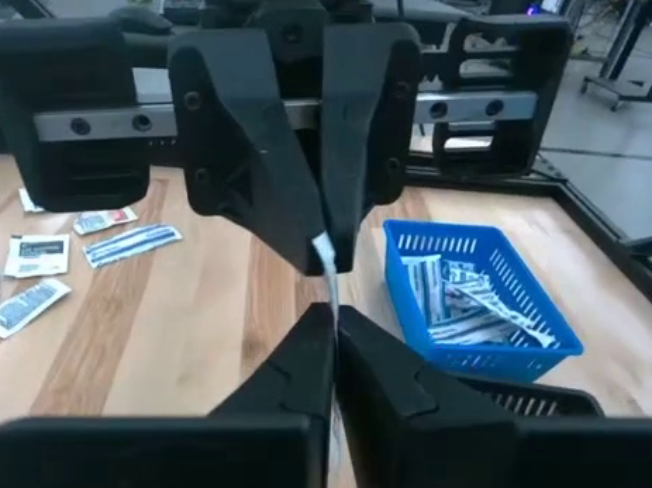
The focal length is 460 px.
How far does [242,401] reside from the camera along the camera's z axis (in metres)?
0.062

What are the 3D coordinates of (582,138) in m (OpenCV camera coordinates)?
(1.804, -0.746, 3.374)

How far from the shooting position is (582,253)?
0.540m

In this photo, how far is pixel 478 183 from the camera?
62.8cm

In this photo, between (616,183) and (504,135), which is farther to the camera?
(616,183)

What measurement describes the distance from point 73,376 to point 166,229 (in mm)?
186

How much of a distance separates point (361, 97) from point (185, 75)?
0.180 ft

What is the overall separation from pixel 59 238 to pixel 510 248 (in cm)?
41.8

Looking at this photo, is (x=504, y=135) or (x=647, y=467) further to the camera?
(x=504, y=135)

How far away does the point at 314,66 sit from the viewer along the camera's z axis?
15.1cm

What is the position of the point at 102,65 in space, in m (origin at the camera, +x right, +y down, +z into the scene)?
(-0.069, -0.055, 0.135)

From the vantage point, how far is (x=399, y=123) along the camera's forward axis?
0.524 ft

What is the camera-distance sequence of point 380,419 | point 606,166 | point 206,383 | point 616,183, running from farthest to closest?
point 606,166 → point 616,183 → point 206,383 → point 380,419

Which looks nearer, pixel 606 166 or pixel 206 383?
pixel 206 383

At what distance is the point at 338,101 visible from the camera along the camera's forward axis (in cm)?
14.0

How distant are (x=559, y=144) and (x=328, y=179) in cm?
356.2

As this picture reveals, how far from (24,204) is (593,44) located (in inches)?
216.81

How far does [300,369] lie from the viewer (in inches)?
2.83

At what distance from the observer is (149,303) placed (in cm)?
37.2

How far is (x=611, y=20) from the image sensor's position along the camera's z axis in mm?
4602

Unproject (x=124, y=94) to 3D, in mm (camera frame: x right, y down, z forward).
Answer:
(-64, -47, 140)

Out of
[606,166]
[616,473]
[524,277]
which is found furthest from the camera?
[606,166]

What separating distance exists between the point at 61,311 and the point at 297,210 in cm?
31.2
